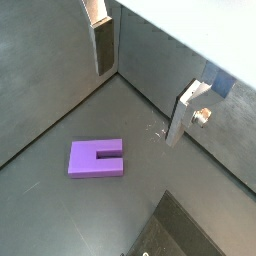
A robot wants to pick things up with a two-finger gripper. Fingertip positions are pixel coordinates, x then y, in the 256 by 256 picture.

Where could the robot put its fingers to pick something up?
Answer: [[95, 189], [98, 135]]

